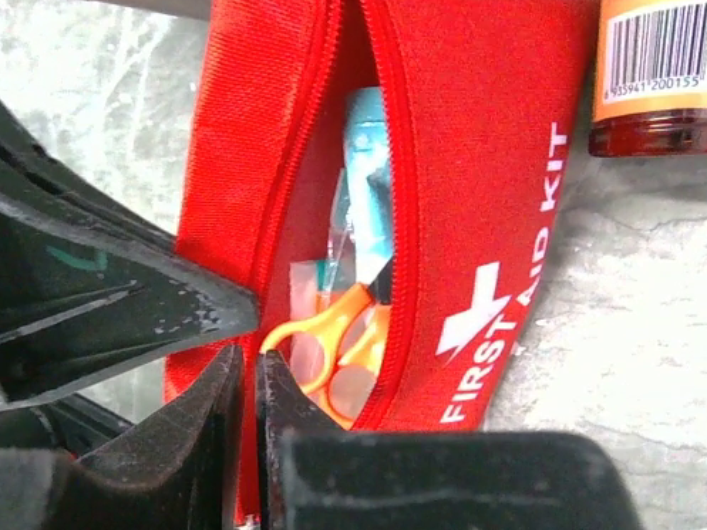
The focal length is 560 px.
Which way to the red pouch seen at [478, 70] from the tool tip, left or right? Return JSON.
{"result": "right"}
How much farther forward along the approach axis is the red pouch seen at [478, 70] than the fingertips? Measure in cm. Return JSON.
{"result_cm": 4}
